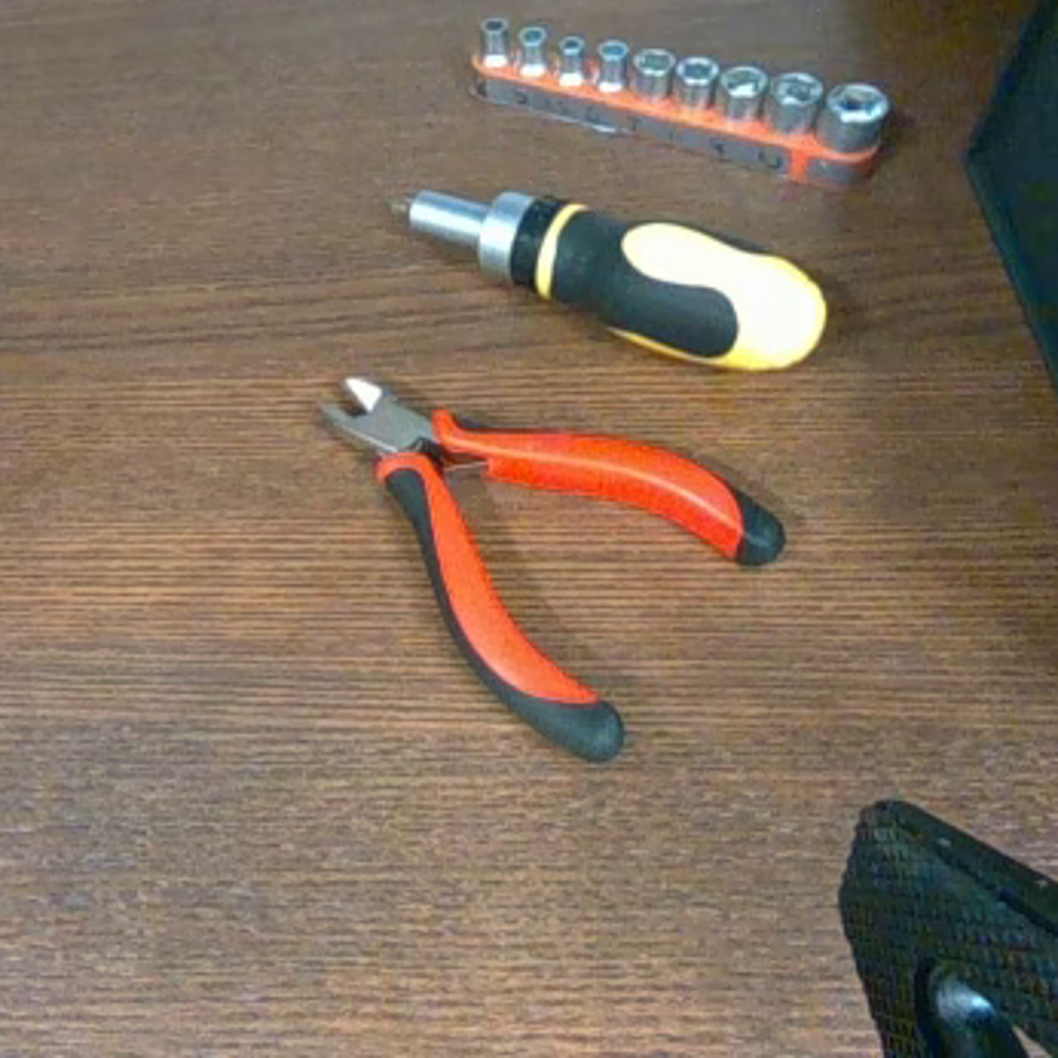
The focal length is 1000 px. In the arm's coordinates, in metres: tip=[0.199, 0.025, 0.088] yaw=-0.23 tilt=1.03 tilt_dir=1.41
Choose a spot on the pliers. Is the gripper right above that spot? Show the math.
Pliers: pixel (603, 466)
Spot straight below the gripper: (444, 995)
Gap right in the image: about 0.040 m
Gap up in the image: about 0.106 m
Image right, in the arm's axes = (cos(yaw), sin(yaw)) = (cos(-0.23), sin(-0.23)) = (0.974, -0.228)
Image up, in the arm's axes = (-sin(yaw), cos(yaw)) = (0.228, 0.974)
Move = gap right * image right + gap up * image up = 0.040 * (0.974, -0.228) + 0.106 * (0.228, 0.974) = (0.063, 0.094) m
Goal = tip + move = (0.199, 0.025) + (0.063, 0.094) = (0.262, 0.119) m
Distance to move = sqrt(0.063^2 + 0.094^2) = 0.113 m
Lined up (within 0.02 m)? 0.113 >= 0.02, so no
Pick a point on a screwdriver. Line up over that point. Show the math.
Screwdriver: pixel (692, 295)
Spot straight below the gripper: (444, 995)
Gap right in the image: about 0.063 m
Gap up in the image: about 0.141 m
Image right, in the arm's axes = (cos(yaw), sin(yaw)) = (cos(-0.23), sin(-0.23)) = (0.974, -0.228)
Image up, in the arm's axes = (-sin(yaw), cos(yaw)) = (0.228, 0.974)
Move = gap right * image right + gap up * image up = 0.063 * (0.974, -0.228) + 0.141 * (0.228, 0.974) = (0.094, 0.123) m
Goal = tip + move = (0.199, 0.025) + (0.094, 0.123) = (0.293, 0.148) m
Distance to move = sqrt(0.094^2 + 0.123^2) = 0.155 m
Lined up already (within 0.02 m)? 0.155 >= 0.02, so no
